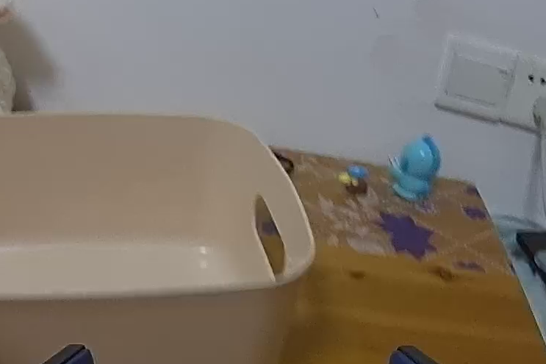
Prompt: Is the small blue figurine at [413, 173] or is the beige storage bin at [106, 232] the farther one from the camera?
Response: The small blue figurine is the more distant one.

